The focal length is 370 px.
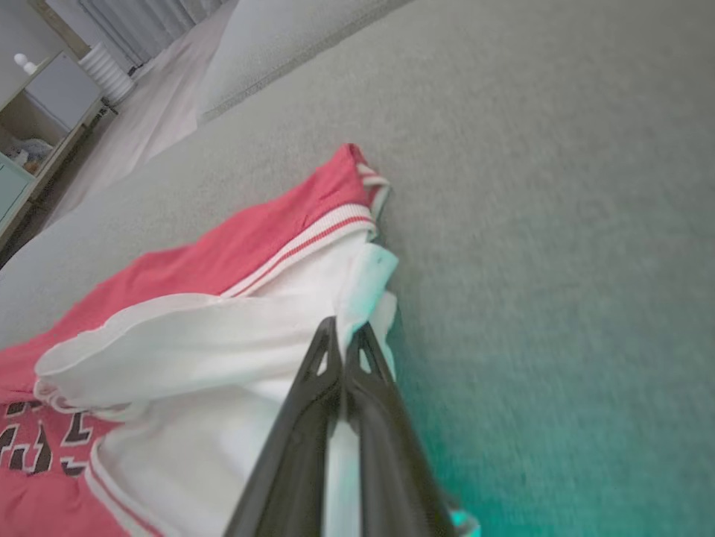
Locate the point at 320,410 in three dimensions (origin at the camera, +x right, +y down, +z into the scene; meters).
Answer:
(-0.008, 0.030, 0.075)

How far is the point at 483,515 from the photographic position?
9.4cm

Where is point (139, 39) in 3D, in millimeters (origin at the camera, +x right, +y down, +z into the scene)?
(-1972, -2075, 3339)

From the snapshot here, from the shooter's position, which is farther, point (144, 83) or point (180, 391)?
point (144, 83)

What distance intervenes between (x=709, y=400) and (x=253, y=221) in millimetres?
169

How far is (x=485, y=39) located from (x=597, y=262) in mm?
152

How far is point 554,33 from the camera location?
7.28 inches

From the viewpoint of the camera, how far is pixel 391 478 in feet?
0.19

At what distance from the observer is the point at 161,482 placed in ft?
0.41

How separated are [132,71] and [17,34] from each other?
3.392 ft

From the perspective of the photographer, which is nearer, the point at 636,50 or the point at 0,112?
the point at 636,50

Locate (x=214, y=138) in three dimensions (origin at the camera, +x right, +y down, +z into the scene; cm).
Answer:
(-12.3, -11.1, 31.8)

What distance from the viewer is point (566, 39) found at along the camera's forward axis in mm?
178

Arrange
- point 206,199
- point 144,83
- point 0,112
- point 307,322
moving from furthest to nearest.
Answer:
1. point 144,83
2. point 0,112
3. point 206,199
4. point 307,322

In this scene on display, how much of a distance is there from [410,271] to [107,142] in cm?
290.0

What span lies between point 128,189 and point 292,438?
37.7 cm

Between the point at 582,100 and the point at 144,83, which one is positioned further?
the point at 144,83

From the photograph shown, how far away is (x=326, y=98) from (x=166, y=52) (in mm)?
3827

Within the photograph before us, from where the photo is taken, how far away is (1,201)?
1818 millimetres

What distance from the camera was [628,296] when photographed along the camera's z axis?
0.11 meters

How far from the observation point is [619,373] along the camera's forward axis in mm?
99

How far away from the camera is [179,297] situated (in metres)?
0.14

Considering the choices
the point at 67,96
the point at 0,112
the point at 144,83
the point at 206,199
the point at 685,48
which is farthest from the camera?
the point at 144,83
